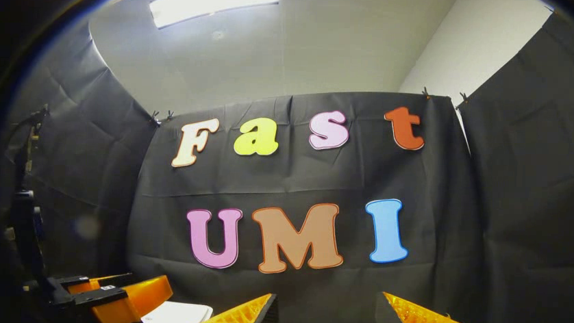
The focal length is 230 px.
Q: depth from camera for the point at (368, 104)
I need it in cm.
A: 123.0 centimeters
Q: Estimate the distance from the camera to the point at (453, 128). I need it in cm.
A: 102.8 centimeters
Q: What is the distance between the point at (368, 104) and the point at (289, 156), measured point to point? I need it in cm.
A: 59.4 centimeters
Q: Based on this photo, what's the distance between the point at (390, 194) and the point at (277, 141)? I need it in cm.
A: 61.3 centimeters
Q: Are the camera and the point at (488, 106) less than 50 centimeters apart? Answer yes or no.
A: No
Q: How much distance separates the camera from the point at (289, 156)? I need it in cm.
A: 109.3 centimeters
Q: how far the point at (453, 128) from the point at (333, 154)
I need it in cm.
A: 74.1 centimeters
